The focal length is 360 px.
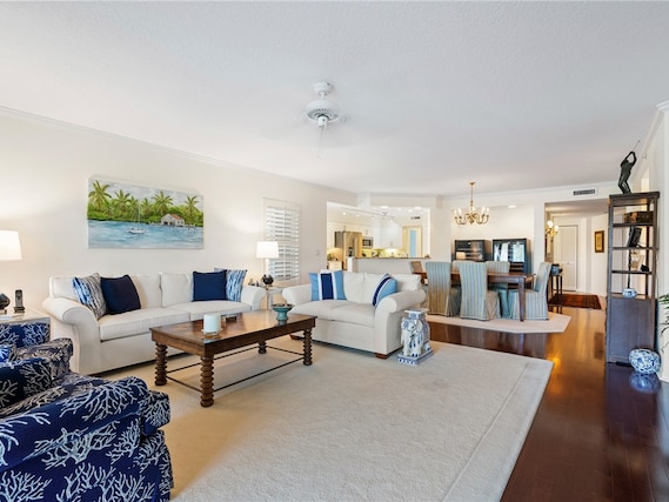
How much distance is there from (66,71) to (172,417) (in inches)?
105

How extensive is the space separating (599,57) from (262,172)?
15.0 ft

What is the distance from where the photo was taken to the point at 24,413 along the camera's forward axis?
1.26 m

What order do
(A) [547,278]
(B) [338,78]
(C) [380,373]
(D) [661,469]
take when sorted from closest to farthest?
(D) [661,469] → (B) [338,78] → (C) [380,373] → (A) [547,278]

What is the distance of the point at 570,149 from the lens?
4.58 m

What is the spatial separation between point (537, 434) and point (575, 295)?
8.49 m

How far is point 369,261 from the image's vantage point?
7.70 meters

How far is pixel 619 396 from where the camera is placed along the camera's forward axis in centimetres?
286

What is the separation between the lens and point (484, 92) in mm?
2952

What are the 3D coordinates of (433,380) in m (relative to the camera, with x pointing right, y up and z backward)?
(0.89, -1.17, -3.20)

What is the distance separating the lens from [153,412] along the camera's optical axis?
1.57 m

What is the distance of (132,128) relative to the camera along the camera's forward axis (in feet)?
12.9

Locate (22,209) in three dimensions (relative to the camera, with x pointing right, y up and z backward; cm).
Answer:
(-311, 41, -358)

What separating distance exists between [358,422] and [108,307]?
9.29 ft

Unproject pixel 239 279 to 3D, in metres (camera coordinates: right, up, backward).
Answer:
(-1.26, -0.38, -4.75)

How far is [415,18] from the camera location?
2012mm

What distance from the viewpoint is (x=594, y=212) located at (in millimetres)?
9029

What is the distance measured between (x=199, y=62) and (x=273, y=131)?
1421mm

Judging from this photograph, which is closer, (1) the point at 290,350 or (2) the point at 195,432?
(2) the point at 195,432

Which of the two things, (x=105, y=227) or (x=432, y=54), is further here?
(x=105, y=227)

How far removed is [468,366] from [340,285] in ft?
6.27

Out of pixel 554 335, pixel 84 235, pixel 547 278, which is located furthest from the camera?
pixel 547 278

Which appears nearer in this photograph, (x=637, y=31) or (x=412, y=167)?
(x=637, y=31)
